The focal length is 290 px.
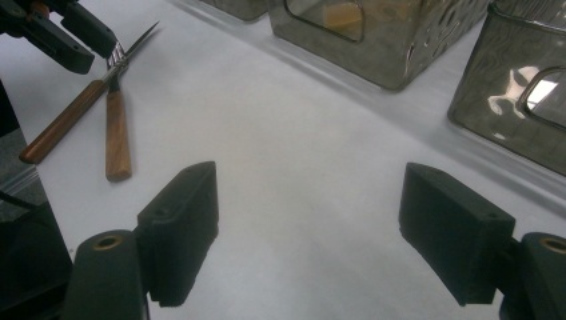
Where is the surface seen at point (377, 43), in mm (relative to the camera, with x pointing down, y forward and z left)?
(-81, 200, -65)

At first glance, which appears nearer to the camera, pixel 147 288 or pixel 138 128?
pixel 147 288

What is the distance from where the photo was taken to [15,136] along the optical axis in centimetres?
129.2

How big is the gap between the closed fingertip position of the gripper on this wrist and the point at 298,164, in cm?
8.7

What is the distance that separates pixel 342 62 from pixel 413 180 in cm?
17.4

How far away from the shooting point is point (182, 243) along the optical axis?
67mm

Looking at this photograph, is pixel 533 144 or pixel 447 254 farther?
pixel 533 144

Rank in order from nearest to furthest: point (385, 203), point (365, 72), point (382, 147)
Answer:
1. point (385, 203)
2. point (382, 147)
3. point (365, 72)

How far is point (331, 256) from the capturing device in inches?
6.33

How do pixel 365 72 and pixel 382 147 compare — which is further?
pixel 365 72

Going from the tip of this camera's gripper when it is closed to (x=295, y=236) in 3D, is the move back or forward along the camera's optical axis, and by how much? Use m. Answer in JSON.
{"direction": "forward", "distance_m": 0.058}

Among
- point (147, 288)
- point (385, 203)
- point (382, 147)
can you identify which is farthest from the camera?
point (382, 147)

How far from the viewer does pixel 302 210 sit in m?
0.180

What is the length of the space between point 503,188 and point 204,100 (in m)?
0.225

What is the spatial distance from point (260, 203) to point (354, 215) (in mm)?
59

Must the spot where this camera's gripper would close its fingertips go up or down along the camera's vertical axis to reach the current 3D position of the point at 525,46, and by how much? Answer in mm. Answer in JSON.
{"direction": "up", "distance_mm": 60}

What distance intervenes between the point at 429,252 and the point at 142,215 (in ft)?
0.260

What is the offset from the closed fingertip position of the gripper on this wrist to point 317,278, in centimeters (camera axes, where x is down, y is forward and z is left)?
(5.7, 4.3, -1.0)

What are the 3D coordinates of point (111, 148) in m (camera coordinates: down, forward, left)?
(-0.009, 0.224, 0.133)

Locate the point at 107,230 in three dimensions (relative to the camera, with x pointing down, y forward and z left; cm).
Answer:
(4.7, 19.2, 11.7)

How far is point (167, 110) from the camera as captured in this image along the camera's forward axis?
255mm

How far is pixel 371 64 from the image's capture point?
217 millimetres

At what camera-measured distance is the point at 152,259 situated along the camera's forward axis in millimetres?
64

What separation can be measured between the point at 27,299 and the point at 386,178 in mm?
263

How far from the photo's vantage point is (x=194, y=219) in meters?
0.074

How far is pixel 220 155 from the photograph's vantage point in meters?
0.215

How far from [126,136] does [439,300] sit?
0.792 ft
